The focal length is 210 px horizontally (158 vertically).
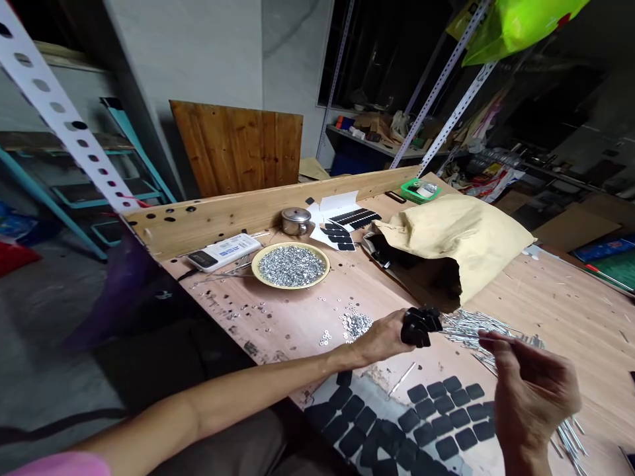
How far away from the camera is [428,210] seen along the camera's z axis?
719 millimetres

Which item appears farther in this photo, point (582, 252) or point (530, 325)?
point (582, 252)

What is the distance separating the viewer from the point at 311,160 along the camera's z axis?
5.978 ft

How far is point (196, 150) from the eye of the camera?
116.5cm

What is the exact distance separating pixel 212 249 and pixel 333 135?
1.979 metres

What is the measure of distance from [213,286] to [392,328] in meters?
0.401

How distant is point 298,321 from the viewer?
0.468 meters

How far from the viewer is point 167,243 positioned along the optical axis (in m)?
0.539

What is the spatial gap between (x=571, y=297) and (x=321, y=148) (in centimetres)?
230.2

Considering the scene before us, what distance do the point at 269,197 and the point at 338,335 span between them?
0.471 meters

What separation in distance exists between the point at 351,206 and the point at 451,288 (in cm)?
56.1

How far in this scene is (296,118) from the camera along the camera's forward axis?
129.4cm

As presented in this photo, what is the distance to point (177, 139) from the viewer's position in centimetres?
112.3

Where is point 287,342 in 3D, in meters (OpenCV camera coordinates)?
(-0.054, 0.270, 0.434)

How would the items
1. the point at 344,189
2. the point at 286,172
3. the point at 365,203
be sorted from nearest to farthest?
the point at 344,189 < the point at 365,203 < the point at 286,172

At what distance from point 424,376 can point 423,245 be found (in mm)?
397

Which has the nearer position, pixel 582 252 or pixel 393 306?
pixel 393 306

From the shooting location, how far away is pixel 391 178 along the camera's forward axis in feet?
3.194

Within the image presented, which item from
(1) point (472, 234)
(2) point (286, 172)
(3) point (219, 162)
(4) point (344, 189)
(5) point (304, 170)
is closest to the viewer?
(1) point (472, 234)

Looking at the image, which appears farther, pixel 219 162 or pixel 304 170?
pixel 304 170

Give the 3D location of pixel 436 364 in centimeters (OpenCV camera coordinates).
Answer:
(25.4, 36.0, 40.8)

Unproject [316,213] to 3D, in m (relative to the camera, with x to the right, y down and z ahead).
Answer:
(0.002, -0.116, 0.770)

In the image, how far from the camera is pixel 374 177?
85.2 centimetres
